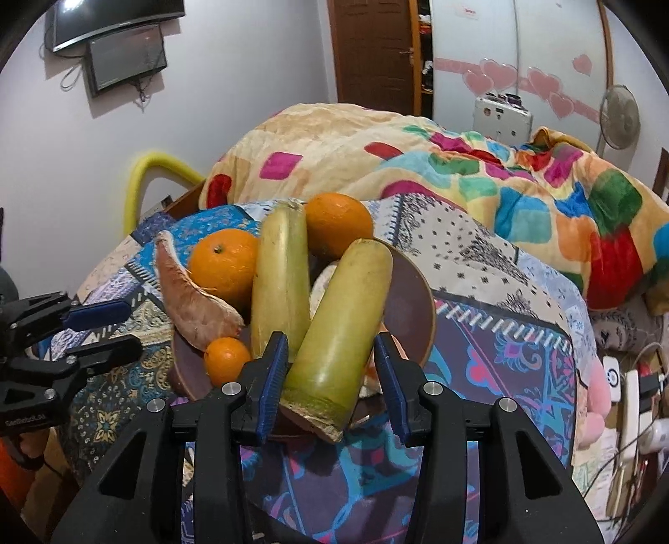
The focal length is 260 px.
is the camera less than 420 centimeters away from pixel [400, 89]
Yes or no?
Yes
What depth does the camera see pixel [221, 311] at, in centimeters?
15.3 centimeters
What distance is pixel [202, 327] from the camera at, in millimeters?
154 millimeters
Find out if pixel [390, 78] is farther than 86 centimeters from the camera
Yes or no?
Yes
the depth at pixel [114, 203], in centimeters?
85.9 centimeters
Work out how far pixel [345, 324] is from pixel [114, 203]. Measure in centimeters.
128.7 centimeters
